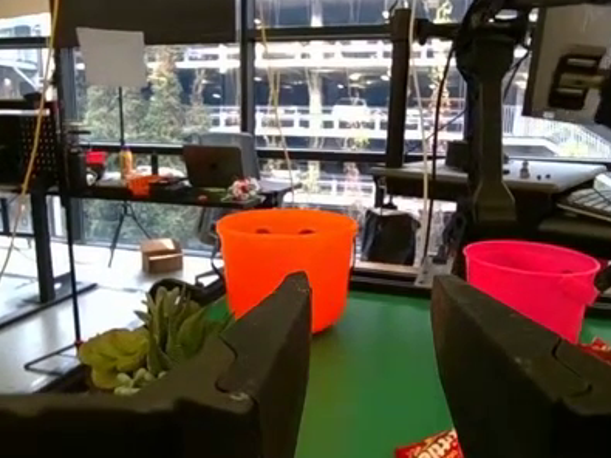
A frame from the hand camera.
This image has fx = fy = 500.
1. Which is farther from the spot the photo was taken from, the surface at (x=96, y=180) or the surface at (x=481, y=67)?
The surface at (x=96, y=180)
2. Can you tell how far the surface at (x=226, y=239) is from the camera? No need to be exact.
0.6 m
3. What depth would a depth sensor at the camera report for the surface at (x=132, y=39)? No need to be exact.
3.4 m
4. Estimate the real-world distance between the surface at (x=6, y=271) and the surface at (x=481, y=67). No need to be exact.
3.7 m
